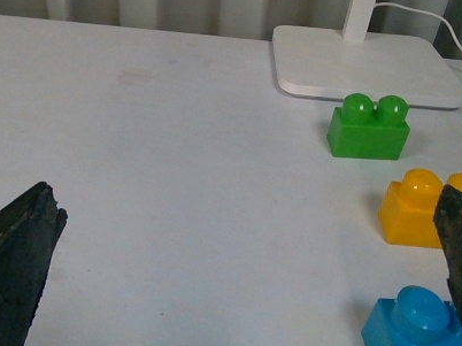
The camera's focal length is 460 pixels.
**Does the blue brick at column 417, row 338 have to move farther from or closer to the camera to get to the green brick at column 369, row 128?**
farther

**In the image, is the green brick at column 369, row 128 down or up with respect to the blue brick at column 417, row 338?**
up

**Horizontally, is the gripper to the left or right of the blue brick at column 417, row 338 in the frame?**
left

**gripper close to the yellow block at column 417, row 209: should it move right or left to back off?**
left

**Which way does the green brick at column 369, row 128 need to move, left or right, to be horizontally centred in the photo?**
left

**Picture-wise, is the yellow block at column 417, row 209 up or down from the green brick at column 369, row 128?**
down

